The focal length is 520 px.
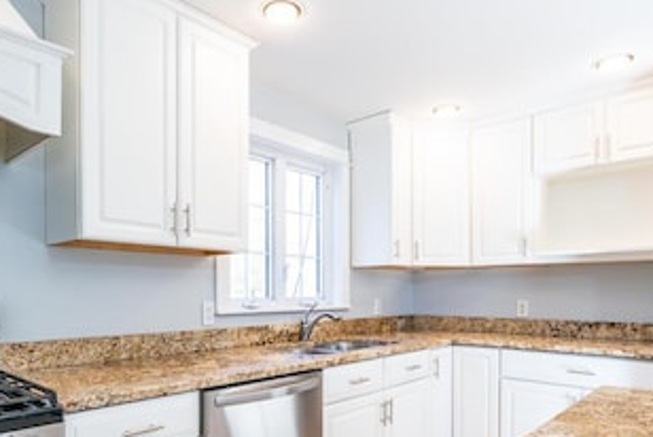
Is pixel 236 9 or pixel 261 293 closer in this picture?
pixel 236 9

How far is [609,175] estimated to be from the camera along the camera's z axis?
333 cm

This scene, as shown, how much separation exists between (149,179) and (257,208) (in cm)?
107

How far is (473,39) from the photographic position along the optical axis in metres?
2.54

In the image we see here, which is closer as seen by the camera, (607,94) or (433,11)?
(433,11)

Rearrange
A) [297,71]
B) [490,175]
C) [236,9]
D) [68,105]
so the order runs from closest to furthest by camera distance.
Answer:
[68,105]
[236,9]
[297,71]
[490,175]

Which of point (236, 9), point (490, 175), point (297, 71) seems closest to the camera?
point (236, 9)

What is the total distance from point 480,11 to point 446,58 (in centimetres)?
41

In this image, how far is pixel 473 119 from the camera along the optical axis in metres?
3.56

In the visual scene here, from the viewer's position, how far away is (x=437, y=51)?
2.65 metres

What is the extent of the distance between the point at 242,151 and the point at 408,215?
1.42m

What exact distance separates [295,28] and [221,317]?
1369 millimetres

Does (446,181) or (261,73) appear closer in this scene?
(261,73)

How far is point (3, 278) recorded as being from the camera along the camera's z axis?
70.0 inches

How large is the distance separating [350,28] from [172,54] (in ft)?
2.56

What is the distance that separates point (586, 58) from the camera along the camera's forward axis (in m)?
2.74

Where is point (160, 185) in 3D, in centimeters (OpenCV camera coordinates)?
(-65, -11, 200)

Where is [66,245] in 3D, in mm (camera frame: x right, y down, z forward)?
(-1001, 114, 1930)

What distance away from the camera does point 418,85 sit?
120 inches

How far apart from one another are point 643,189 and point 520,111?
84cm

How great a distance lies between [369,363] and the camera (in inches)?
95.7

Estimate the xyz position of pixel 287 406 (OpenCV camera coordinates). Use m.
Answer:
(-0.16, 0.73, 1.89)

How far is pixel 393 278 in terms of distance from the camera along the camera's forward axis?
3791mm
